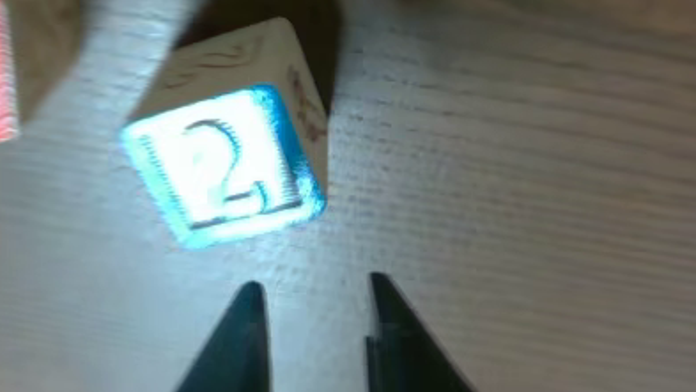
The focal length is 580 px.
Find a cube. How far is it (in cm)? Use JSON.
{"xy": [225, 128], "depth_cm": 9.9}
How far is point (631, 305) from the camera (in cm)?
15.7
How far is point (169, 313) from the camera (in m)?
0.167
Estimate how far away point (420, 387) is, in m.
0.060
